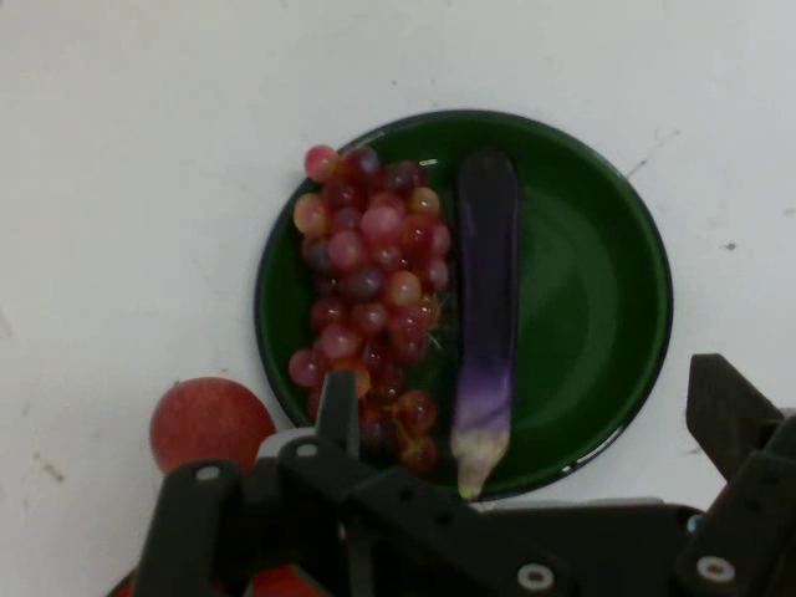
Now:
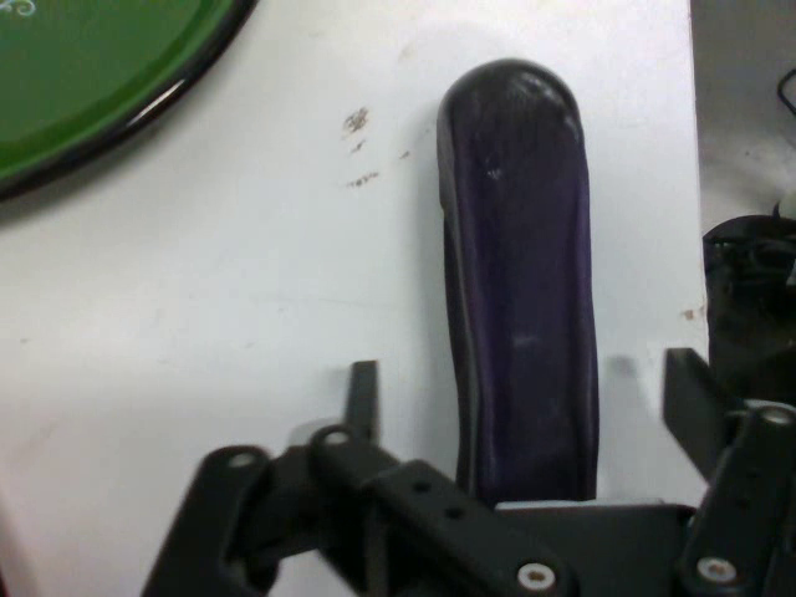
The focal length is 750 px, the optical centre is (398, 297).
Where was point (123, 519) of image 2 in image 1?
out of view
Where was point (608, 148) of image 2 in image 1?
out of view
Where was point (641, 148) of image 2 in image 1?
out of view
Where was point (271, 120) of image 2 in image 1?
[639, 421]
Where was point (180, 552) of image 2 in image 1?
on the gripper
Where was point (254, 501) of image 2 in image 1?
on the gripper
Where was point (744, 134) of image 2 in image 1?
out of view
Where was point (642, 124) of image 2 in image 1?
out of view
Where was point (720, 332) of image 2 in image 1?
out of view
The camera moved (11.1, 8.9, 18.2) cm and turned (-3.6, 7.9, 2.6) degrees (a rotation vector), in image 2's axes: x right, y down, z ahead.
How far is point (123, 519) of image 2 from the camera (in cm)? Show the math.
In image 1: out of view, so can't triangulate
Depth by eye ~ 19.6 cm
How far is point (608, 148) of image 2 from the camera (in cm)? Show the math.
In image 1: out of view, so can't triangulate
Depth by eye ~ 23.2 cm
